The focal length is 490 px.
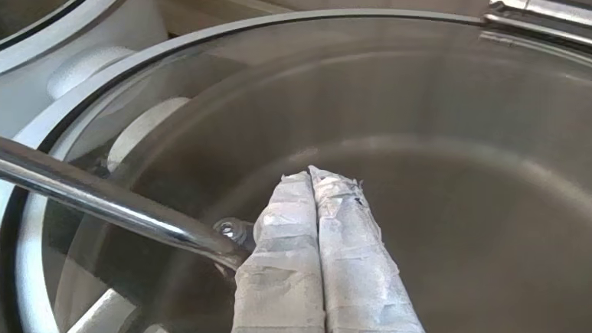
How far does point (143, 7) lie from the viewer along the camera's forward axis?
453 millimetres

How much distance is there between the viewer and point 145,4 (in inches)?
18.11

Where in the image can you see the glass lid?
(547, 187)

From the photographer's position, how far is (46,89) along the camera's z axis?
1.266ft

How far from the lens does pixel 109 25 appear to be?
0.414 meters

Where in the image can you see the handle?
[73, 190]

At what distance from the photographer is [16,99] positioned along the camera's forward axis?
1.243ft
